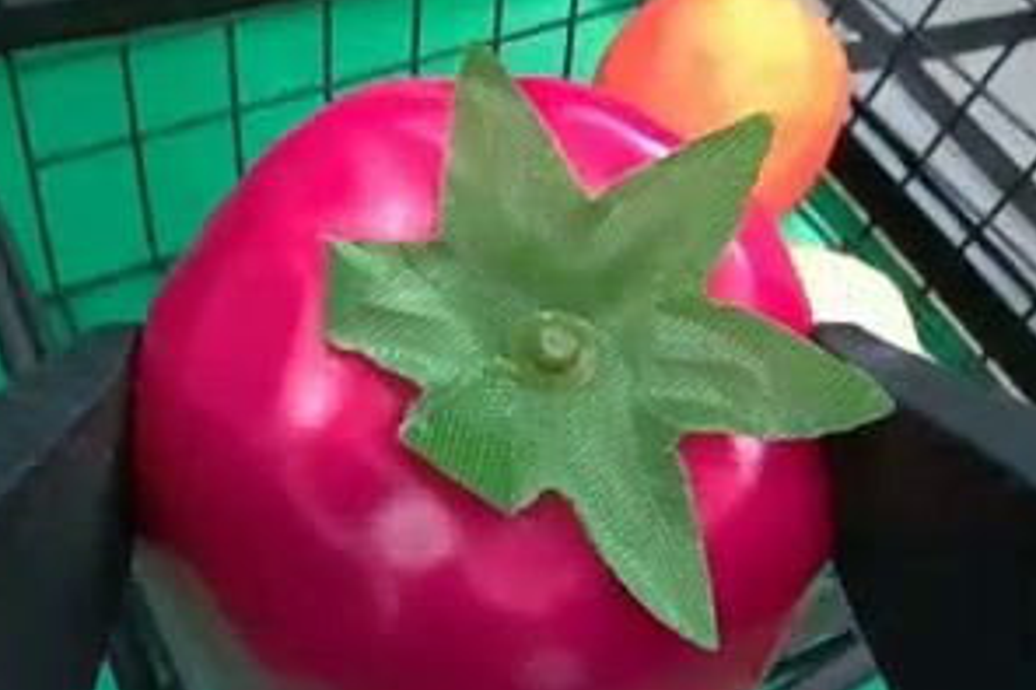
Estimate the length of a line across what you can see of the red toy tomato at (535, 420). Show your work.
Real size ~ 6.2 cm
Edge pixels: (152, 588), (806, 302)
Size in pixels = sqrt((806 - 152)**2 + (588 - 302)**2) = 714 px
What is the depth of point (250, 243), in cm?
9.7
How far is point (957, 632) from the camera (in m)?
0.09
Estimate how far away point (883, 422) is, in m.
0.09
